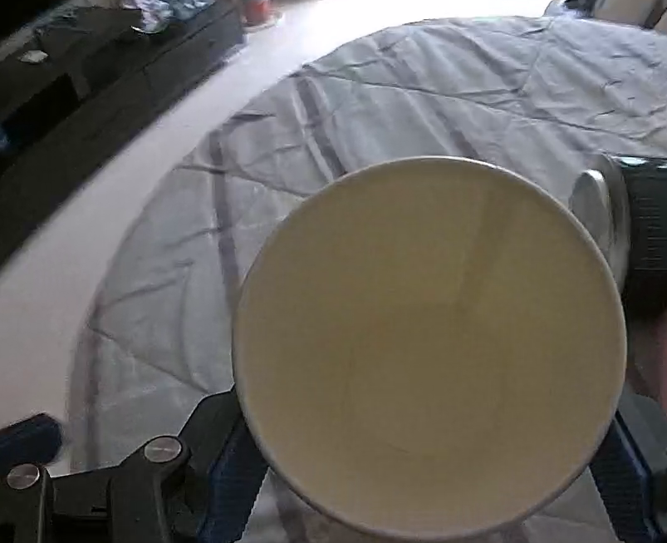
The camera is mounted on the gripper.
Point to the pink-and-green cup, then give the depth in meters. I can't see the pink-and-green cup here.
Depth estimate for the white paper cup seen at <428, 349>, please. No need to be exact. approx. 0.10 metres
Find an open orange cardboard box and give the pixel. I can't answer that: there isn't an open orange cardboard box in the photo.
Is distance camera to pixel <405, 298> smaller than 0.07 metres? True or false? false
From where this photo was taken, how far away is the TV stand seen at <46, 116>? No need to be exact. approx. 1.32 metres
